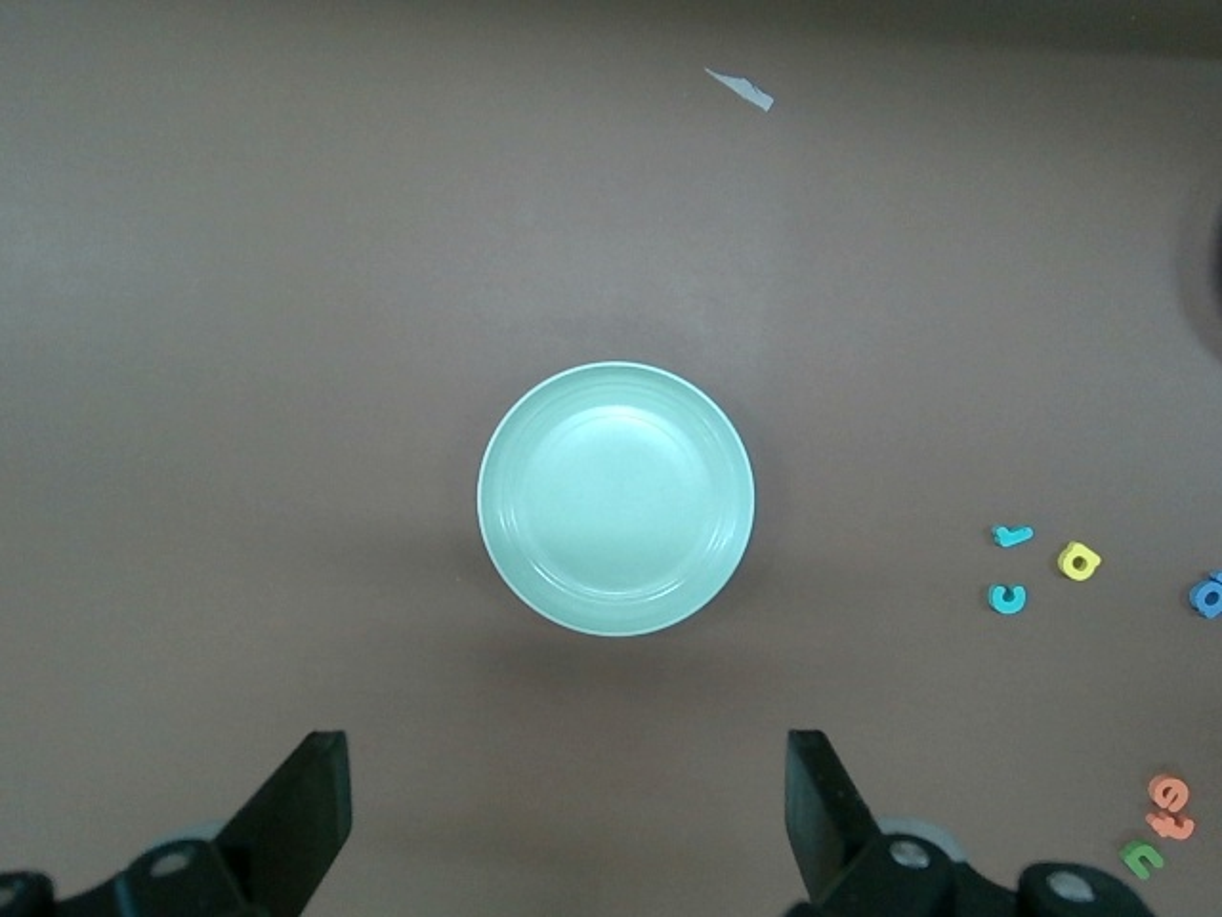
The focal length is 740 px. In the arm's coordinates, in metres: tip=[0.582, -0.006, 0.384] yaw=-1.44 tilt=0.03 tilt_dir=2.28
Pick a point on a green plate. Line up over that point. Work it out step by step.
Green plate: pixel (617, 488)
Spot straight below the gripper: (618, 495)
Gap right in the picture: about 0.000 m
Gap up in the picture: about 0.005 m
Picture right, in the arm's axes = (cos(yaw), sin(yaw)) = (cos(-1.44), sin(-1.44)) = (0.130, -0.991)
Picture up, in the arm's axes = (-sin(yaw), cos(yaw)) = (0.991, 0.130)
Move = gap right * picture right + gap up * picture up = 0.000 * (0.130, -0.991) + 0.005 * (0.991, 0.130) = (0.005, 0.001) m
New position = tip + move = (0.582, -0.006) + (0.005, 0.001) = (0.587, -0.005) m
Length of the move = sqrt(0.005^2 + 0.001^2) = 0.005 m
Already lined up (within 0.02 m)? 0.005 < 0.02, so yes
